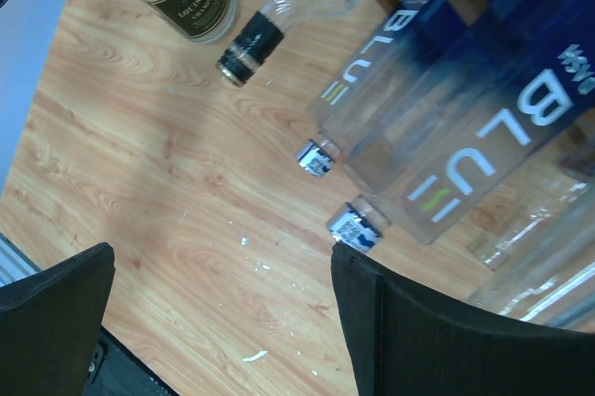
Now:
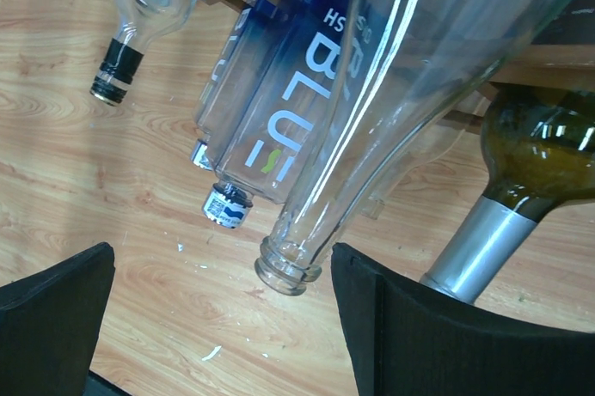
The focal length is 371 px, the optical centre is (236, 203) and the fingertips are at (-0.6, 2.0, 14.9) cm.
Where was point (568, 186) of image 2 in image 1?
out of view
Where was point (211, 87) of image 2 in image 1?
[345, 88]
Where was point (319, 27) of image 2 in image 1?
[549, 65]
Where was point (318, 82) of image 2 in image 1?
[520, 124]
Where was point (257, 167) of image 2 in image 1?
[419, 203]
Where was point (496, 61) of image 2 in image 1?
out of view
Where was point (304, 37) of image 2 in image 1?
[527, 71]
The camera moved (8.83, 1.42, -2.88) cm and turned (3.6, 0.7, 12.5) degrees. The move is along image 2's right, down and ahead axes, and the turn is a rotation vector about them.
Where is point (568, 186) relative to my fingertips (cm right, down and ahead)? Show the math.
Same point in image 1: out of view, so can't triangulate
Estimated depth ≈ 17.2 cm
Right of the camera ≈ 15.6 cm
Down from the camera ≈ -0.8 cm
From the fingertips = (right, down, depth) - fingertips = (15.6, -0.8, 17.2) - (-0.6, 2.0, 14.9) = (16.2, -2.8, 2.3) cm
Would the fingertips close on that exact spot? no
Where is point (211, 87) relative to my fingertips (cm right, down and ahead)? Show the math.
Same point in image 1: (345, 88)
Lens distortion: small
Without the rotation = (345, 88) rotated by (-3.6, -0.7, -12.5) degrees = (314, 93)
Disparity in x = 314 - 211 = 103 px
Pixels from centre = 314 - 236 = 78 px
Depth = (focal length × move right - pixels from centre × move ahead) / disparity = (371 × 8.83 - 78 × (-2.88)) / 103 = (3275.93 - (-224.64)) / 103 = 3500.57 / 103 = 34.0 cm
Right of the camera = (x - centre x) × depth / focal length = (211 - 236) × 34.0 / 371 = -2.3 cm
Down from the camera = (y - centre y) × depth / focal length = (87 - 203) × 34.0 / 371 = -10.6 cm
From the fingertips = (right, down, depth) - fingertips = (-2.3, -10.6, 34.0) - (-0.6, 2.0, 14.9) = (-1.7, -12.6, 19.1) cm
Would the fingertips close on that exact spot? no
